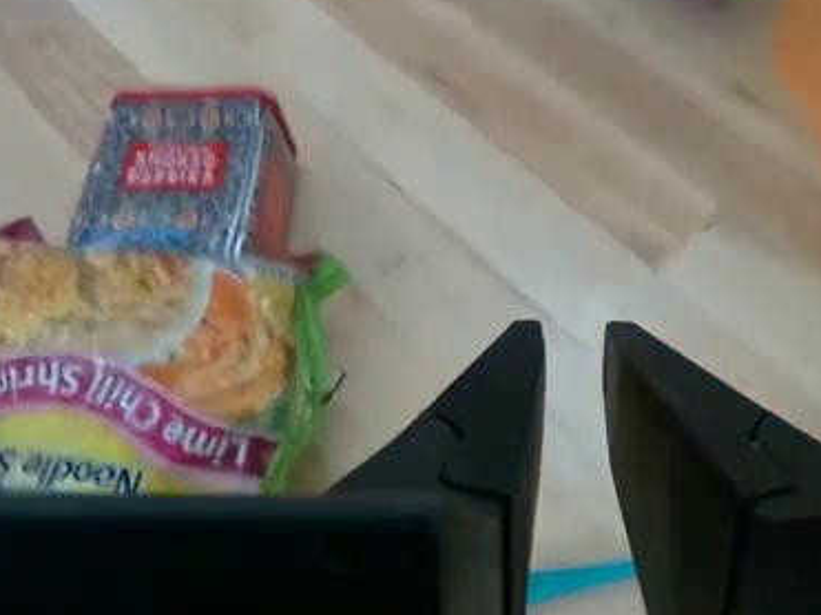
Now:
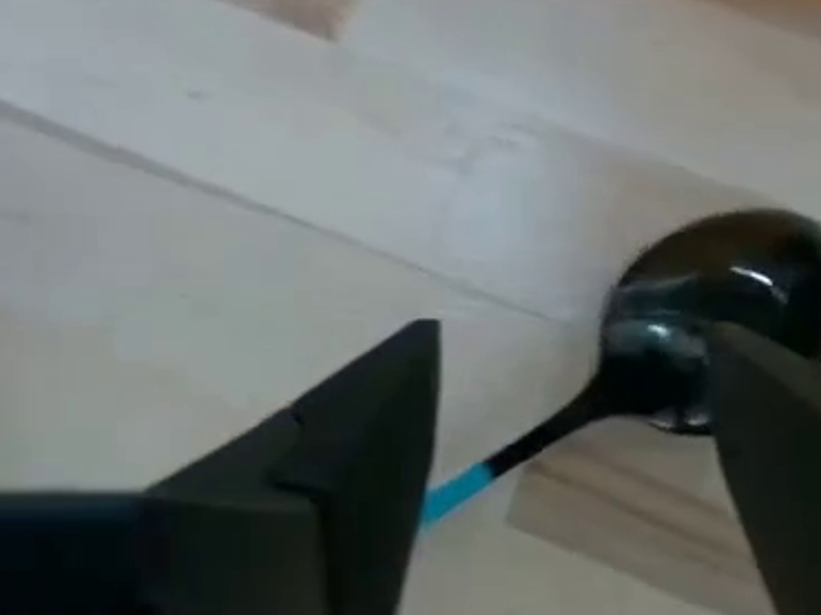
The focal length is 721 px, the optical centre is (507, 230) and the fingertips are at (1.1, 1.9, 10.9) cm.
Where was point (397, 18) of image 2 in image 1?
[699, 275]
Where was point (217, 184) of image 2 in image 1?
[574, 335]
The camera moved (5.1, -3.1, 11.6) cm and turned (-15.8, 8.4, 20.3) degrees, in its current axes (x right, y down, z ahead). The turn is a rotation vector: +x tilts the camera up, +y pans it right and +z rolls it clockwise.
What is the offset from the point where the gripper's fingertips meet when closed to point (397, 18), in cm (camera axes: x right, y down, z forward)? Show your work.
Same point in image 1: (699, 275)
Lens distortion: small
With the camera's turn undone = (699, 275) rotated by (15.8, -8.4, -20.3) degrees = (563, 27)
Shift in x = 563 - 397 = 166 px
Pixels from centre = 563 - 507 = 56 px
Depth = (focal length · move right - pixels from centre · move ahead) / shift = (721 · 5.1 - 56 · 11.6) / 166 = (3677.1 - 649.6) / 166 = 3027.5 / 166 = 18.2 cm
Right of the camera = (x - centre x) · depth / focal length = (397 - 507) · 18.2 / 721 = -2.8 cm
Down from the camera = (y - centre y) · depth / focal length = (18 - 230) · 18.2 / 721 = -5.4 cm
Offset = (right, down, depth) - fingertips = (-2.8, -5.4, 18.2) - (1.1, 1.9, 10.9) = (-3.9, -7.3, 7.3) cm
Between the fingers? no
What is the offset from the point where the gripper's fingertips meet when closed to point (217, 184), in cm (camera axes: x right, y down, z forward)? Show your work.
Same point in image 1: (574, 335)
Lens distortion: small
With the camera's turn undone = (574, 335) rotated by (15.8, -8.4, -20.3) degrees = (467, 128)
Shift in x = 467 - 217 = 250 px
Pixels from centre = 467 - 507 = -40 px
Depth = (focal length · move right - pixels from centre · move ahead) / shift = (721 · 5.1 - (-40) · 11.6) / 250 = (3677.1 - (-464)) / 250 = 4141.1 / 250 = 16.6 cm
Right of the camera = (x - centre x) · depth / focal length = (217 - 507) · 16.6 / 721 = -6.7 cm
Down from the camera = (y - centre y) · depth / focal length = (184 - 230) · 16.6 / 721 = -1.1 cm
Offset = (right, down, depth) - fingertips = (-6.7, -1.1, 16.6) - (1.1, 1.9, 10.9) = (-7.8, -3.0, 5.7) cm
Between the fingers? no
